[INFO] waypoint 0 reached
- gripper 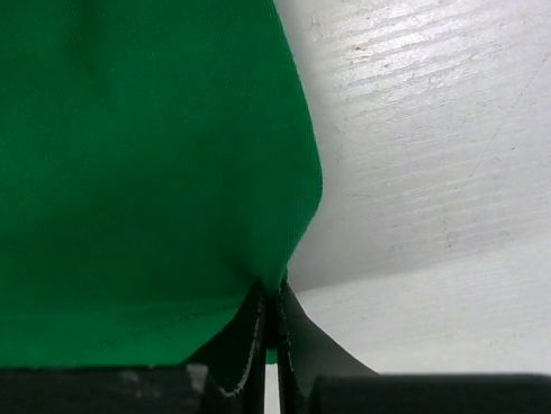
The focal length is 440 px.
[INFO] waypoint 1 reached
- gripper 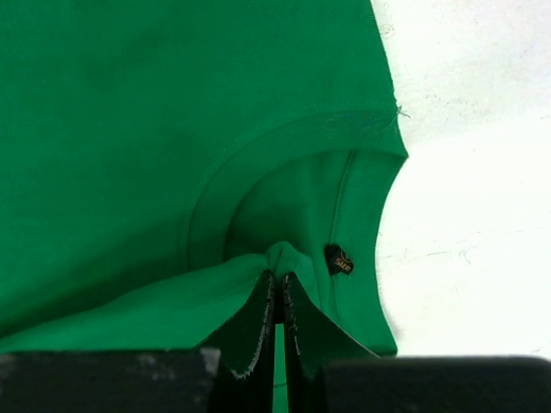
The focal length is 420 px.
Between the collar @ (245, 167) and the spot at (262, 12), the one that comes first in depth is the spot at (262, 12).
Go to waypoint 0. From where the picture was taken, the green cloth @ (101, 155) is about 122 millimeters away.
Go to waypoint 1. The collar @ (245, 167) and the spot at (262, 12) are 66 millimeters apart.
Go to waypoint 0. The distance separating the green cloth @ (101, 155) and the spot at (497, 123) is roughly 108 millimeters.
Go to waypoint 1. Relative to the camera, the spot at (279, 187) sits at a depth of 202 millimeters.
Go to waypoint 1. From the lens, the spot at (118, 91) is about 177 millimeters away.
